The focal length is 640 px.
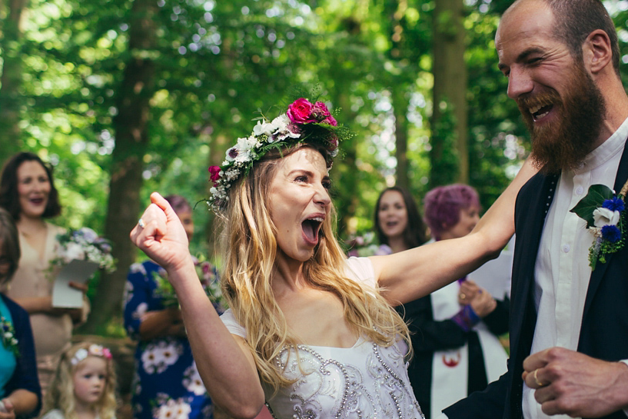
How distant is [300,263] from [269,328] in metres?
0.42

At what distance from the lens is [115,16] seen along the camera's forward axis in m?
8.73

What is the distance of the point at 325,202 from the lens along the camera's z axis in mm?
2500

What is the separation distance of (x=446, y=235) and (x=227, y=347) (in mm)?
3307

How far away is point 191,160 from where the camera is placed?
26064mm

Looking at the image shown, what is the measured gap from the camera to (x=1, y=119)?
8.59 meters

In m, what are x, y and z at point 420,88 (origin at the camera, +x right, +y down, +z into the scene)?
(2.55, -2.90, 15.31)

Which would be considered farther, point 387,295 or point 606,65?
point 387,295

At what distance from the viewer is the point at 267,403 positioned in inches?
94.3

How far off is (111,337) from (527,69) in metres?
9.08

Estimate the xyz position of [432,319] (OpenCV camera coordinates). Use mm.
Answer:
(863, 801, 4645)

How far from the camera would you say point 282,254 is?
261 centimetres

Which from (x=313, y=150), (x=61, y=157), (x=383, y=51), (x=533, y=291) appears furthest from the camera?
(x=383, y=51)

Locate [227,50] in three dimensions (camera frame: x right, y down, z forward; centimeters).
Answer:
(-132, -245, 980)

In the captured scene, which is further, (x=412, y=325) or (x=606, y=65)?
(x=412, y=325)

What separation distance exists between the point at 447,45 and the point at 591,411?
8263 millimetres

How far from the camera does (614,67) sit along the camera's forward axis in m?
2.11

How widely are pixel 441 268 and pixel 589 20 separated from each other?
1.06m

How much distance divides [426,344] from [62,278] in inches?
108

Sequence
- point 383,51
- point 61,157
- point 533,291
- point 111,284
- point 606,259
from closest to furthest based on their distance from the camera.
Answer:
point 606,259, point 533,291, point 111,284, point 61,157, point 383,51

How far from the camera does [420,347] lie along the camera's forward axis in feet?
14.8

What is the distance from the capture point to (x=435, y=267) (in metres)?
2.59

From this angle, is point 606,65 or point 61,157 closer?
point 606,65
